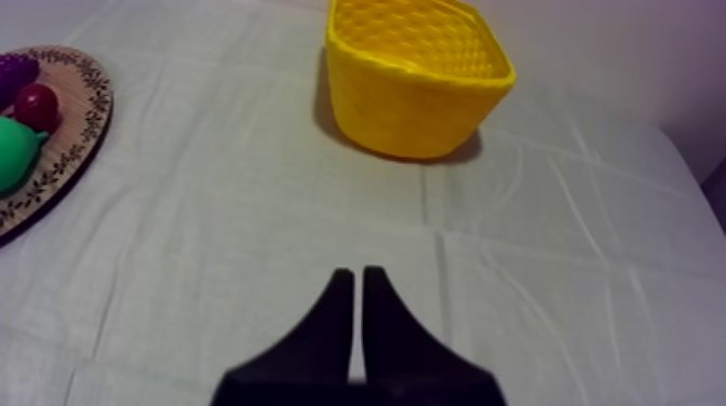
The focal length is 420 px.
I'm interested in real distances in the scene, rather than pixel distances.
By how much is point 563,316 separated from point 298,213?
239 millimetres

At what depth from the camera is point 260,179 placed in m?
0.34

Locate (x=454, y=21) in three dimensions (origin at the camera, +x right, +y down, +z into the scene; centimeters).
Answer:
(9.6, -22.2, 46.8)

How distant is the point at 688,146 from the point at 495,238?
2.244ft

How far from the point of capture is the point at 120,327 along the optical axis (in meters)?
0.23

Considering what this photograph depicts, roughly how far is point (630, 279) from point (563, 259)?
0.09 metres

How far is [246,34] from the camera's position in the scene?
0.49 metres

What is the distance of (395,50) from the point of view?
0.51m

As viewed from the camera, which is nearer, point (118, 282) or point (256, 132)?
point (118, 282)

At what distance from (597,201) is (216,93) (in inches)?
17.39

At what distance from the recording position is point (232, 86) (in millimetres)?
407

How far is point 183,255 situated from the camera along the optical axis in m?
0.27

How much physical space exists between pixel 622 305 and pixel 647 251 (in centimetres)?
11.1

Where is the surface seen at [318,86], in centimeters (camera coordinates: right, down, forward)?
(-6.2, -12.8, 44.2)

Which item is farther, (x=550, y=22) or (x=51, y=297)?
(x=550, y=22)

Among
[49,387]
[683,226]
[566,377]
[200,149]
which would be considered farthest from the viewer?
[683,226]

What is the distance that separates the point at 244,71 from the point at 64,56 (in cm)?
22.2

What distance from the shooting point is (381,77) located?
0.31m

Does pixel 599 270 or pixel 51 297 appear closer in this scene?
pixel 51 297

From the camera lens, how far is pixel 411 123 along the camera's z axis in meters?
0.35

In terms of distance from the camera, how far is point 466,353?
28.2 cm

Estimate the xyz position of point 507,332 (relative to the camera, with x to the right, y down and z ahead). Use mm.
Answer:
(102, 99, 303)

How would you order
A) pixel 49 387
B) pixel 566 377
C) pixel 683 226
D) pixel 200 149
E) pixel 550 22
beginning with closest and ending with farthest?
pixel 49 387 < pixel 566 377 < pixel 200 149 < pixel 683 226 < pixel 550 22
